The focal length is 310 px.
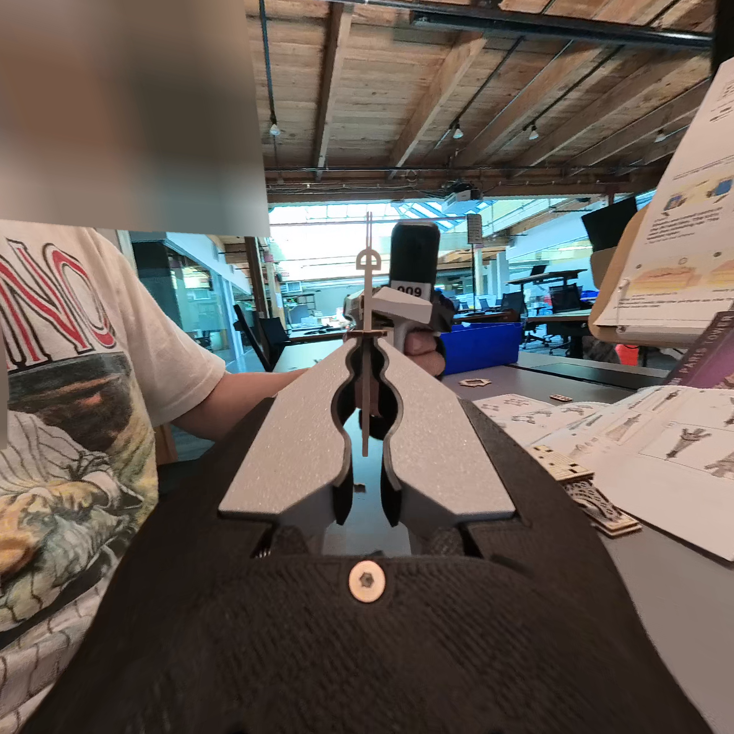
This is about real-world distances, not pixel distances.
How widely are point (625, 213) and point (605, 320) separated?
5.582ft

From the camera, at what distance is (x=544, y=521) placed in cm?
6.2

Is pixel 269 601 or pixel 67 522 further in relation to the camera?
pixel 67 522

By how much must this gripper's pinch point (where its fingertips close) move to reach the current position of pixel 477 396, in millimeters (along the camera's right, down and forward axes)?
(195, 67, 391)

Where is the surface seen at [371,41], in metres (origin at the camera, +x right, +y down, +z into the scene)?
(0.045, -3.083, 2.920)

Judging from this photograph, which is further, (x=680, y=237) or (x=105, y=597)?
(x=680, y=237)

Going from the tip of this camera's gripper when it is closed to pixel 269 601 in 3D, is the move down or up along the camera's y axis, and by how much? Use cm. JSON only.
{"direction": "down", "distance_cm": 5.0}

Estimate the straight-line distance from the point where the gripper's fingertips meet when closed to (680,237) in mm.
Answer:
521

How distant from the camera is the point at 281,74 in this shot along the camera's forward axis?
321.0cm

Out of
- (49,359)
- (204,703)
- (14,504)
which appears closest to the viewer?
(204,703)

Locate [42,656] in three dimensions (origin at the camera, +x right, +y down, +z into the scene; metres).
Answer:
(-0.167, 0.149, 0.159)

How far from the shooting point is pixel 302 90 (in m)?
3.43

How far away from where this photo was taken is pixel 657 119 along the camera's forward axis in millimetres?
4546

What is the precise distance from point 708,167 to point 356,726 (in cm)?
67.4

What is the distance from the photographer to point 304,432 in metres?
0.08

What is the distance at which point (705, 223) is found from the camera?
1.290 feet

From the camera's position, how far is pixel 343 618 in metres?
0.05

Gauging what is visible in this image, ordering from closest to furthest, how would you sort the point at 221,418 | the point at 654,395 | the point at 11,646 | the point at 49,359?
the point at 11,646 → the point at 49,359 → the point at 654,395 → the point at 221,418

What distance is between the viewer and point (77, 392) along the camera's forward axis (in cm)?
23.1

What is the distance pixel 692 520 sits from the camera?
0.20 meters

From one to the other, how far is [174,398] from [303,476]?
37.8cm

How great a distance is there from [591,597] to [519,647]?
0.02 m

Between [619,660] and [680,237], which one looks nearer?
[619,660]

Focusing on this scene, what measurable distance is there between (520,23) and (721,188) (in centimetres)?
329.6

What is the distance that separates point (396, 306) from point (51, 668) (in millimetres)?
263

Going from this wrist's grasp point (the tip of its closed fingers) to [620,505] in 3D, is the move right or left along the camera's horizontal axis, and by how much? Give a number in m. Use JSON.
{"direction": "right", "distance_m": 0.185}

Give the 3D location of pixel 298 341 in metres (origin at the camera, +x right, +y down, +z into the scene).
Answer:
(-0.697, -0.256, 3.147)
